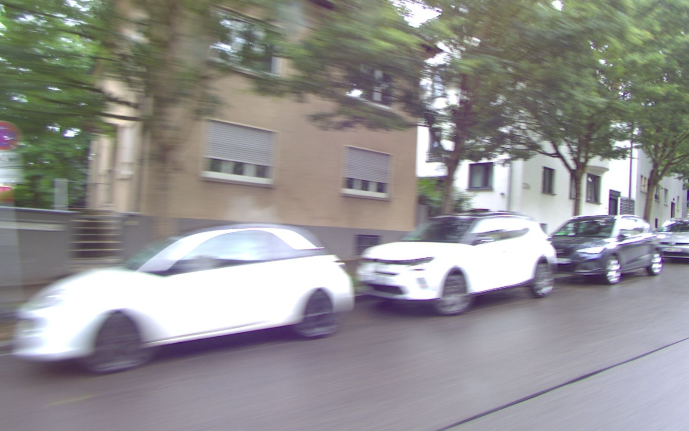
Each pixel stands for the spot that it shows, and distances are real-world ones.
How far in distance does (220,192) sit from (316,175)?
3111 mm

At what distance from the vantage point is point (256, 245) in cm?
514

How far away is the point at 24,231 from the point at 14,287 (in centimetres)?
124

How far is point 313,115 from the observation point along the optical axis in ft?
35.6

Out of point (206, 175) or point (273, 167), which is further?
point (273, 167)

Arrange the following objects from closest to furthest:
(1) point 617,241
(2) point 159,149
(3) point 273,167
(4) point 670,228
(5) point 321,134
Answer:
(2) point 159,149 < (1) point 617,241 < (3) point 273,167 < (5) point 321,134 < (4) point 670,228

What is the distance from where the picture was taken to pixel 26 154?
17245mm

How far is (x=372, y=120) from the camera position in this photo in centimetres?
917

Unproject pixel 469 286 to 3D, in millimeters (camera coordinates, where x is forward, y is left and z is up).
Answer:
(7060, -2039, -1119)

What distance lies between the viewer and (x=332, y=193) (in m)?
13.3

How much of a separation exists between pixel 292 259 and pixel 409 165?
10.7 metres

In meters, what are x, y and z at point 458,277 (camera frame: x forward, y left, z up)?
(6.73, -1.76, -0.93)

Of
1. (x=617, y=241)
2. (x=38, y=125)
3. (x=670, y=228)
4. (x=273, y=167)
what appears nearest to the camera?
(x=38, y=125)

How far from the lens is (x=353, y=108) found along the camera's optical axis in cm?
842

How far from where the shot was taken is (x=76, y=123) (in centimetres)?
814

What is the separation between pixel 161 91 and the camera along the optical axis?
672 cm

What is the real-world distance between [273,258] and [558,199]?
19896 millimetres

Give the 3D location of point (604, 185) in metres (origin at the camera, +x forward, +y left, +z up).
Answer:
(25.19, -14.97, 1.68)

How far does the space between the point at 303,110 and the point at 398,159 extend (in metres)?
4.10

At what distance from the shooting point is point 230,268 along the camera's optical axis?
4843 millimetres

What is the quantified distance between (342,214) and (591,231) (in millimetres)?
6767

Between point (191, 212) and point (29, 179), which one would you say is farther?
point (29, 179)

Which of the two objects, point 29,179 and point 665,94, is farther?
point 29,179
